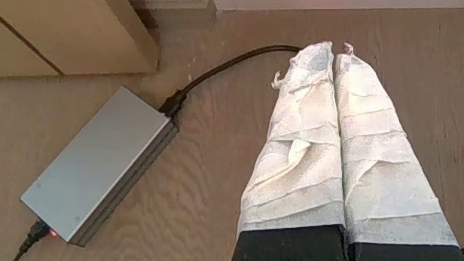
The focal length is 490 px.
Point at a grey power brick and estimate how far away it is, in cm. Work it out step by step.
Pixel: (100, 165)
Endpoints: (48, 226), (152, 107)
Apparent span = √((152 − 48)² + (226 − 107)²) = 158 px
Actual span ≈ 22.0 cm
Depth = focal length × actual span / apparent span = 490 × 22.0 / 158 = 68.2 cm
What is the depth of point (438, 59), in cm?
80.4
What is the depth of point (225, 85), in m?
0.82
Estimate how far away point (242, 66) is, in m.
0.83
